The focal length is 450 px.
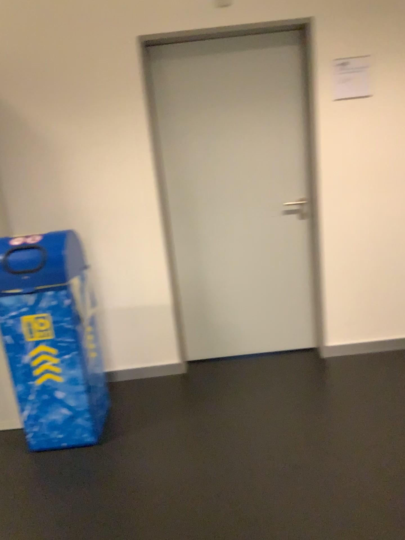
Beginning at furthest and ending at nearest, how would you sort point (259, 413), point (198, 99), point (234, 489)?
point (198, 99) → point (259, 413) → point (234, 489)

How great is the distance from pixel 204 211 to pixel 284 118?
2.39 feet

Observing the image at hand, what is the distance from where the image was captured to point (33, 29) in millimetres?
2416

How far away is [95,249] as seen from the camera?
9.01 feet

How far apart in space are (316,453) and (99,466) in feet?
3.36

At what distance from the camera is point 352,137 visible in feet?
8.53

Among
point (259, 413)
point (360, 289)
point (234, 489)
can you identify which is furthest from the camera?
point (360, 289)

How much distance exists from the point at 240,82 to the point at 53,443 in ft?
7.31

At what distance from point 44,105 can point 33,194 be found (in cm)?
50

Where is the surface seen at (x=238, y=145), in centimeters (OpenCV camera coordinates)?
(22, -71, 273)

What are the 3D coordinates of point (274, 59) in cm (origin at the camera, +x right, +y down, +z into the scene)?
(42, -118, 260)

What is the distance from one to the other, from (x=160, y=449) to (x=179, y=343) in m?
0.82

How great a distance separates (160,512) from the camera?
6.07ft

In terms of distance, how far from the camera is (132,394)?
9.01 ft

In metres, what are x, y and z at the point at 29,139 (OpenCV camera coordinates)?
(-0.97, -0.71, 2.56)

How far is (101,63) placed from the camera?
247cm

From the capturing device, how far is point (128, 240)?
273 cm

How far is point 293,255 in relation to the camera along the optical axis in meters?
2.92

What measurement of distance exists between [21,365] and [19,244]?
1.99 ft

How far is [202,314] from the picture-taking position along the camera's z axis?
9.90ft

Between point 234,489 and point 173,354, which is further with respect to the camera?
point 173,354

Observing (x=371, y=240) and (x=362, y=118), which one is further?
(x=371, y=240)
